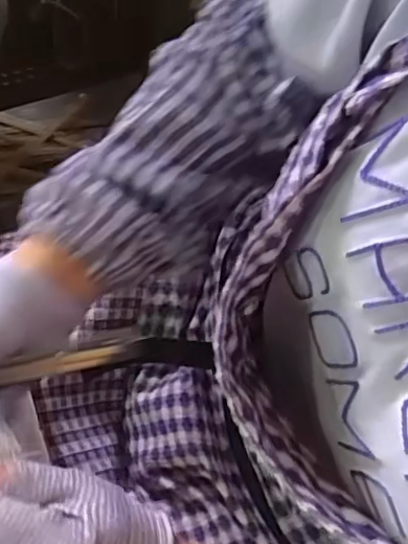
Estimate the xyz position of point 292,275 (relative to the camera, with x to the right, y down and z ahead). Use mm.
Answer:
(38, 1, 286)

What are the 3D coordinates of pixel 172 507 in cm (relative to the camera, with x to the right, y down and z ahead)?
(-2.7, 17.9, 47.1)

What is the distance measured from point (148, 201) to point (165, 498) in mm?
253

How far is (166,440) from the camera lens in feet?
1.520

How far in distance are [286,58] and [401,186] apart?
14.6 cm

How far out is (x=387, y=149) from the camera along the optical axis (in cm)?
23.1

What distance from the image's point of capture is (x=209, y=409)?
0.483 meters

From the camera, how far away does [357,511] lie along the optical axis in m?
0.281

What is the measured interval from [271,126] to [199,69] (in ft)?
0.173

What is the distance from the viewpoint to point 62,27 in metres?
0.804

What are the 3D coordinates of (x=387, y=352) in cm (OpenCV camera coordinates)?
(6.7, 3.0, 24.4)

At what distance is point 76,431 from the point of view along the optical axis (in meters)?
0.466

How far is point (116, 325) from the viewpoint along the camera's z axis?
1.626 ft

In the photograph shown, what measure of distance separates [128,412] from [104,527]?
222 millimetres

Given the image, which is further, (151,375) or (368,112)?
(151,375)

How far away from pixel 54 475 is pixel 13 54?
0.698m

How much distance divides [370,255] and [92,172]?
6.39 inches

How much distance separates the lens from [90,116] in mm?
1061

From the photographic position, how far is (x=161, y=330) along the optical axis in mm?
503
